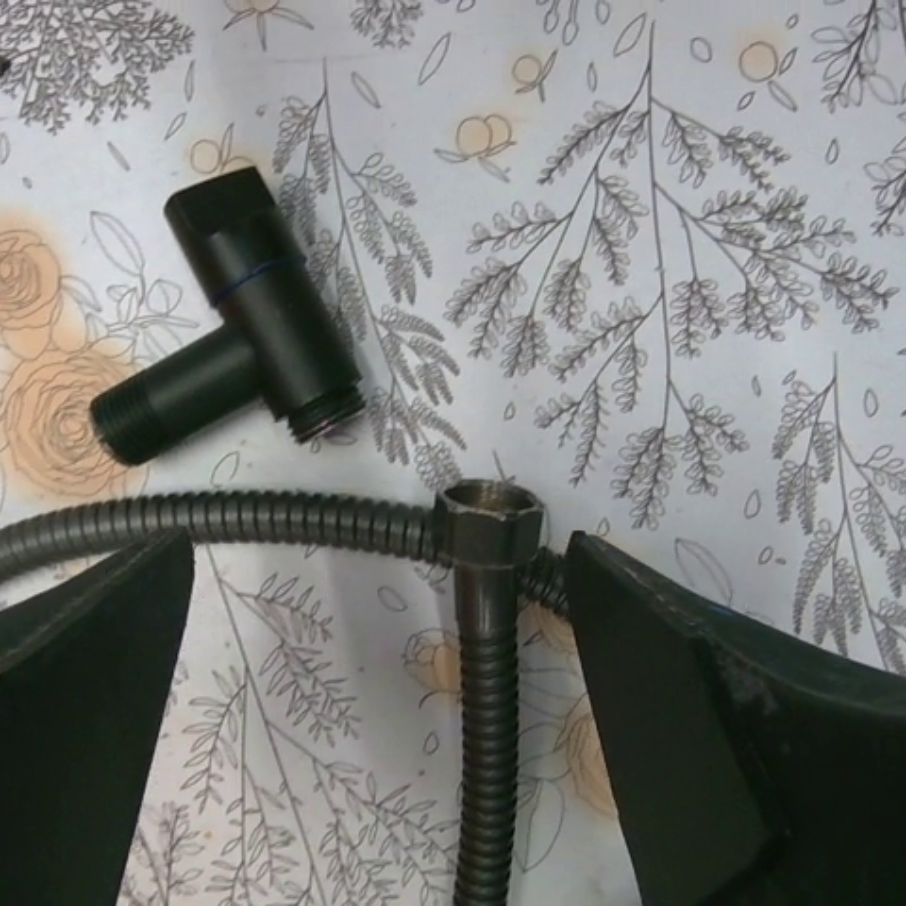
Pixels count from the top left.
Query: If the black T-shaped fitting were slid straight up to the top edge of the photo, would it still be in the right half?
Result: no
Query: If the end nut at 486,520 and the black T-shaped fitting swapped places, which way would the end nut at 486,520 have to move across the image, right or left?
Result: left
Query: Picture a shutter sliding down over the image from the top. Which gets covered first: the black T-shaped fitting or the end nut at 486,520?
Result: the black T-shaped fitting
